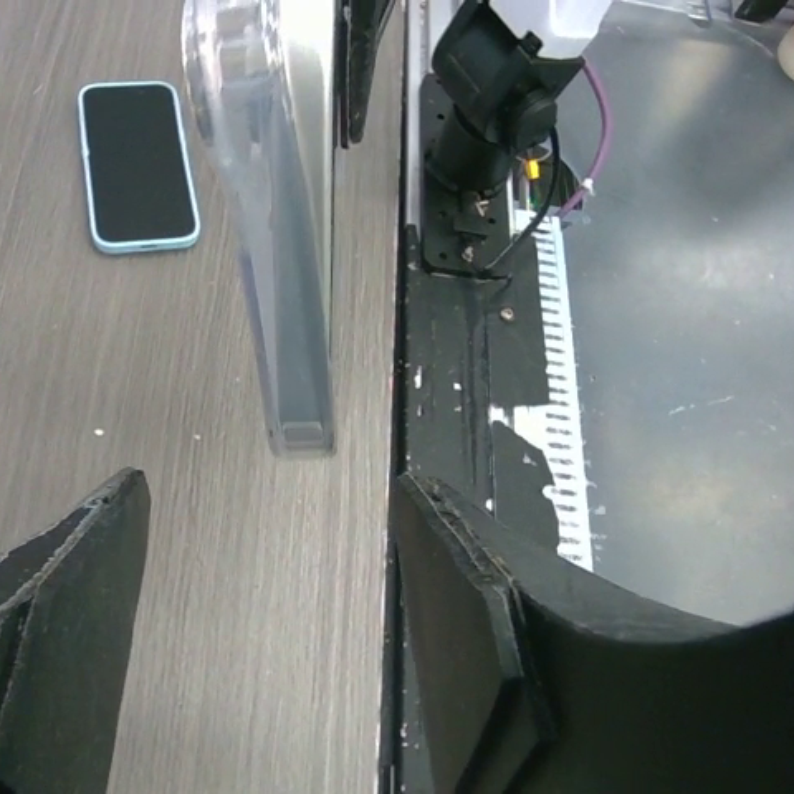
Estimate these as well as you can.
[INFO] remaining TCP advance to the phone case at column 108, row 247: 32.5 cm
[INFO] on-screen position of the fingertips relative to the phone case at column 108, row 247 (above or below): below
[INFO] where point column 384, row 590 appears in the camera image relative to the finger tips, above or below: below
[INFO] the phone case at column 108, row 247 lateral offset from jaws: left 12.8 cm
